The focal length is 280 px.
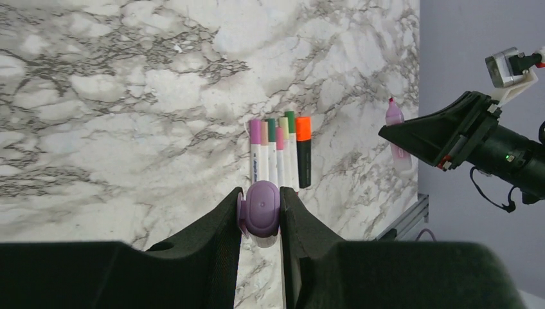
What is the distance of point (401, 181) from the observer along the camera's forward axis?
2.289 ft

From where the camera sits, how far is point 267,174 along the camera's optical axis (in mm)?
363

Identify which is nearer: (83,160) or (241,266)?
(83,160)

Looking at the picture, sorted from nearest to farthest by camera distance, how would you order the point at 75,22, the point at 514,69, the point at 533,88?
the point at 75,22, the point at 514,69, the point at 533,88

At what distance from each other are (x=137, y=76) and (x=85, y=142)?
0.242 ft

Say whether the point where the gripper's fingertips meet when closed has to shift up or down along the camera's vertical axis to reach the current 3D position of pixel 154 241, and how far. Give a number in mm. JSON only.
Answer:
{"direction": "down", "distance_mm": 66}

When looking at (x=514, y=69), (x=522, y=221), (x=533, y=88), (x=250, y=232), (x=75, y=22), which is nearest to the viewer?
(x=250, y=232)

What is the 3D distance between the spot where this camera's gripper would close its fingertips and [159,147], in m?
0.169

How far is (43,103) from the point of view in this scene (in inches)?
8.32

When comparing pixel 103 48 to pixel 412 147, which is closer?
pixel 103 48

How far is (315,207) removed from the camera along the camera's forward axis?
464 mm

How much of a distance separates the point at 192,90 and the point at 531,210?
0.805 metres

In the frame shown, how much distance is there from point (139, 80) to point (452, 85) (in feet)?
2.408

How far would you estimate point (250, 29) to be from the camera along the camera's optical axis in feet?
1.102

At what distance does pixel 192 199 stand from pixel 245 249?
0.362 ft

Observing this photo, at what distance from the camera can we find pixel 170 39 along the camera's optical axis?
10.73 inches

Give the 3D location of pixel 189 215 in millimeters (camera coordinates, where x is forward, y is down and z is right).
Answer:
(307, 64, -94)

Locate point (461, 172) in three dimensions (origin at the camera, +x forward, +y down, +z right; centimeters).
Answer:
(73.9, 3.9, 49.8)

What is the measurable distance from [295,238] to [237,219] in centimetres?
4.4

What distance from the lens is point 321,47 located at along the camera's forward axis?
1.420ft

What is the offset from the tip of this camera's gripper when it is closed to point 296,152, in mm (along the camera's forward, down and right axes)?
(250, -26, 38)

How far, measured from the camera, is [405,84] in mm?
660

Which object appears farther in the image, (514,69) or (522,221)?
(522,221)

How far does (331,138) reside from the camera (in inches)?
18.70

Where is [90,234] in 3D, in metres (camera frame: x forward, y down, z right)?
(0.242, 0.066, -0.161)

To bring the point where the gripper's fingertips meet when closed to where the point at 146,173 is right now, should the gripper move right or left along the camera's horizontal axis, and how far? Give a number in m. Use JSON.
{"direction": "left", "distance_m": 0.117}

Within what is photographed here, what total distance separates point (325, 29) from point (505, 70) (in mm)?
242
